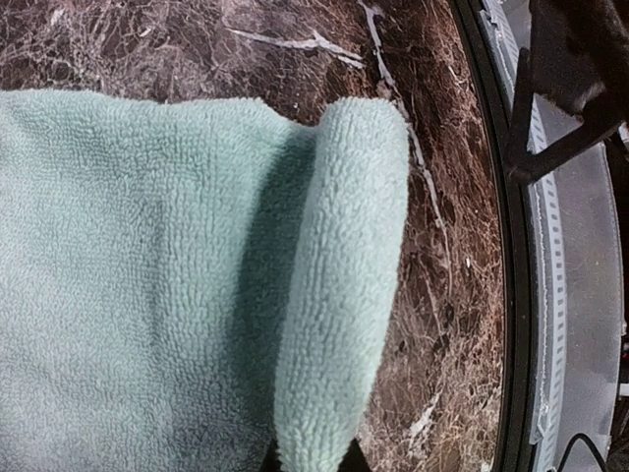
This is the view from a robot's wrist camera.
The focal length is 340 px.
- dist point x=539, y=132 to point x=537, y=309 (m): 0.170
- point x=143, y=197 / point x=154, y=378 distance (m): 0.050
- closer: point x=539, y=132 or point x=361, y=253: point x=361, y=253
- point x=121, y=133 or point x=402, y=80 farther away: point x=402, y=80
